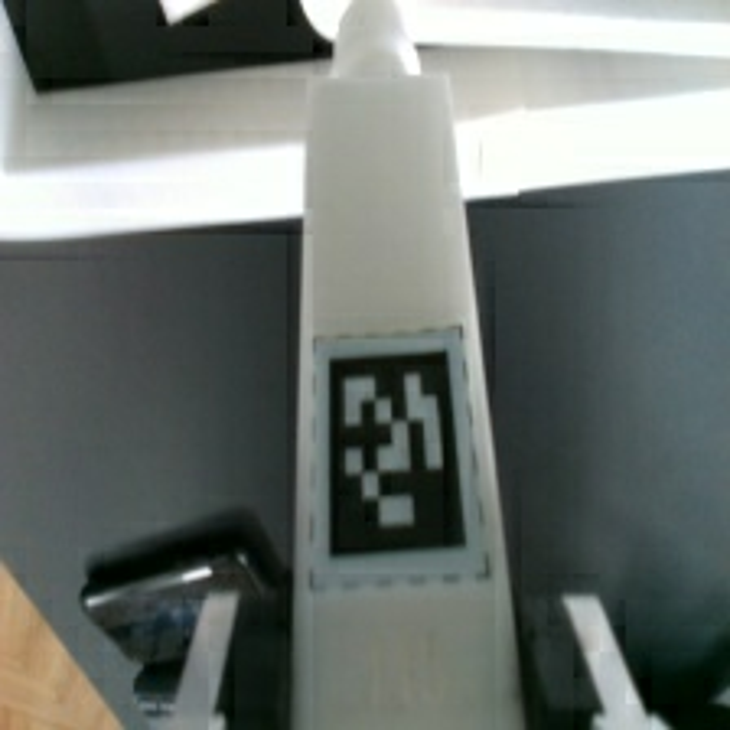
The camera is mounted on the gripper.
At what distance from the camera does the point at <682, 542> appear?
0.373 m.
So how far away from us is the point at <278, 392> in this picture?
0.308 m.
Depth-wise, the point at <477, 213> or the point at <503, 376>: which comes first?
The point at <477, 213>.
How far is the point at <278, 392> to the point at <477, 213>?
0.133 m.
please estimate depth for the point at <14, 604>
1.787 m.
